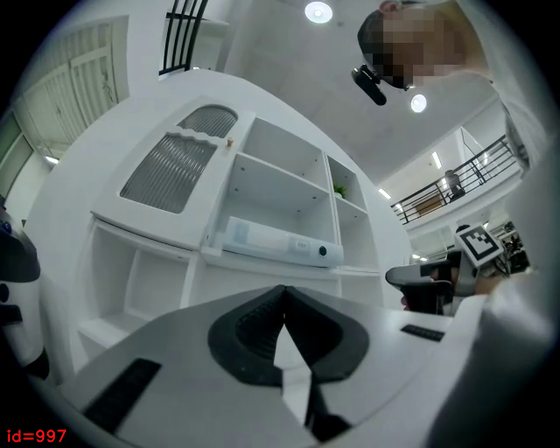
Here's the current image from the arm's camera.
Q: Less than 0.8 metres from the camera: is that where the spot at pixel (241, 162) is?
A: yes
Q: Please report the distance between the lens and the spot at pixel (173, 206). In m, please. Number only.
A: 0.239
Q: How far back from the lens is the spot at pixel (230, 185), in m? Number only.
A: 0.520
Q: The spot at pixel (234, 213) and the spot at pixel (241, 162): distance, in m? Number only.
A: 0.223
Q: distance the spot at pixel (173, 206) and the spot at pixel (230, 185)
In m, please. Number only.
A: 0.306
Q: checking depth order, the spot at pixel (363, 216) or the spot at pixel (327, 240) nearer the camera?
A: spot at pixel (327, 240)
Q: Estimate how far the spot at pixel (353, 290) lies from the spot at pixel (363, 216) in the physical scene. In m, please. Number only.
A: 0.398
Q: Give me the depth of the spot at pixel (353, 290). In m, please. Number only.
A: 0.594
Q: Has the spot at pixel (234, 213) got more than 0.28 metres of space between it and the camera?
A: yes
